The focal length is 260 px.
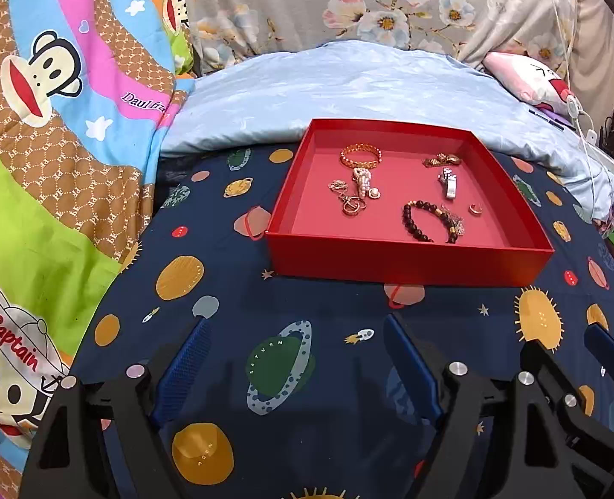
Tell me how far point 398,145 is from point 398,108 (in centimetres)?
11.3

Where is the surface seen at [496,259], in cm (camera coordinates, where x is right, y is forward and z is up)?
(14.5, 16.2, -0.8)

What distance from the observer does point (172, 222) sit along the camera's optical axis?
0.945 feet

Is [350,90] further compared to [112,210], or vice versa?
[350,90]

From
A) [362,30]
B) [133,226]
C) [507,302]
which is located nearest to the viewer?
[507,302]

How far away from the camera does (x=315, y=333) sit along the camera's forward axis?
18.3 centimetres

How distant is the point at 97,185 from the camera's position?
291mm

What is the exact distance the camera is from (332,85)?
514 mm

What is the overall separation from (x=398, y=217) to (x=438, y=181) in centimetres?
9.9

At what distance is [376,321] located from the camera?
0.605 ft

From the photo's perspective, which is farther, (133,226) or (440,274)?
(133,226)

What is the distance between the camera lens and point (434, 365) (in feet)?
0.245

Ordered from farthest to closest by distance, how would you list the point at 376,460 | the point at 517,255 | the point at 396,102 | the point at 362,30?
1. the point at 362,30
2. the point at 396,102
3. the point at 517,255
4. the point at 376,460

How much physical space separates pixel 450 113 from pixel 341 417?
0.504m

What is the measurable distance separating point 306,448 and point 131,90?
67.3 centimetres

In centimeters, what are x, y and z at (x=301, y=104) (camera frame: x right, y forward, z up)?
(-0.8, 42.1, 26.0)

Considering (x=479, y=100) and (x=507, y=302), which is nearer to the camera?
(x=507, y=302)

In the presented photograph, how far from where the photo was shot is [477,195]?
0.273 meters

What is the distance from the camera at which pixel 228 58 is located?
0.890 m

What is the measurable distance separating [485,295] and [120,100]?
0.673 m

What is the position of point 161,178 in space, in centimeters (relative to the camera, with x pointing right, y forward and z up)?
(-28.9, 45.2, 14.1)

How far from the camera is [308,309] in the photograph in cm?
19.7

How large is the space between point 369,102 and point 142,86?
1.648 ft
